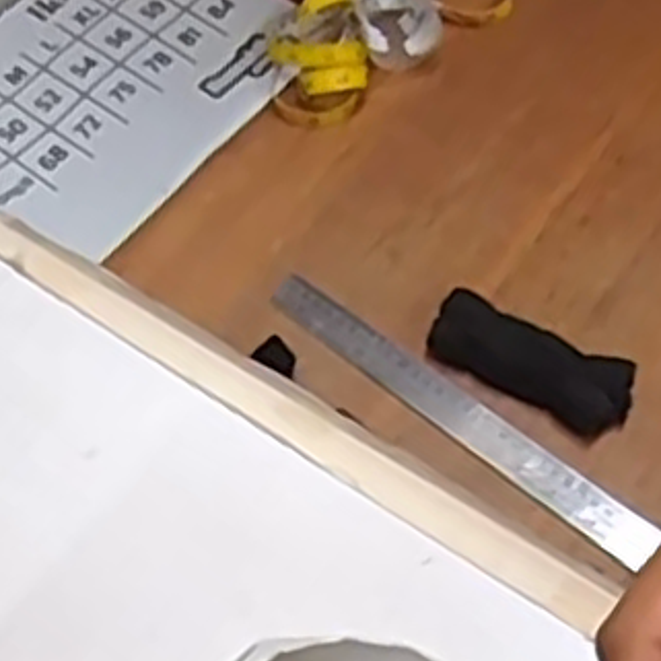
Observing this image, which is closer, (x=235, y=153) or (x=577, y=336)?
(x=577, y=336)

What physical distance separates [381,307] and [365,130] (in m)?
0.14

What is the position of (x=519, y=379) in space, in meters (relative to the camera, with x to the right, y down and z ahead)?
(0.117, 0.030, 0.779)

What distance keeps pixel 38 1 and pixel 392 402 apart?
42.8 centimetres

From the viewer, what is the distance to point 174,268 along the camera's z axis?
33.85 inches

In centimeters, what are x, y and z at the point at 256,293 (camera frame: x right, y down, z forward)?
(-4.8, -2.4, 83.8)

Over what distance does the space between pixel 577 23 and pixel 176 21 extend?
295mm

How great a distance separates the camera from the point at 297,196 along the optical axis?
2.862ft

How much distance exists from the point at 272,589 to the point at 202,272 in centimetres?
33.5

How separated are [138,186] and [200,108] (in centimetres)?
7.4

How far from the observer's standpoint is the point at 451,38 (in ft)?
3.02

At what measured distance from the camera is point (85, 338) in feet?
2.04

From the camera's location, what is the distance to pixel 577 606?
546 mm

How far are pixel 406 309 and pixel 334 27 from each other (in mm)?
220

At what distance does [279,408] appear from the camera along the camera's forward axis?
60.2cm

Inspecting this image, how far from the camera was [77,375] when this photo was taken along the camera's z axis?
61.3 centimetres

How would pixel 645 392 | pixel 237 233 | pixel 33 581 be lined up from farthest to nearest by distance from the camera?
pixel 237 233 → pixel 645 392 → pixel 33 581

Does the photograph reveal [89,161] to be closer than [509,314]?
No

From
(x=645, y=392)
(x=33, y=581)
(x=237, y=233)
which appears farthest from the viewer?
(x=237, y=233)

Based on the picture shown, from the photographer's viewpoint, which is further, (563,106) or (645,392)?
(563,106)

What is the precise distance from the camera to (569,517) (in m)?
0.74

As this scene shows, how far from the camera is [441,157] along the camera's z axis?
882 millimetres

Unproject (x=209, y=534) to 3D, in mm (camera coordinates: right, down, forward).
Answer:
(-55, 92, 576)
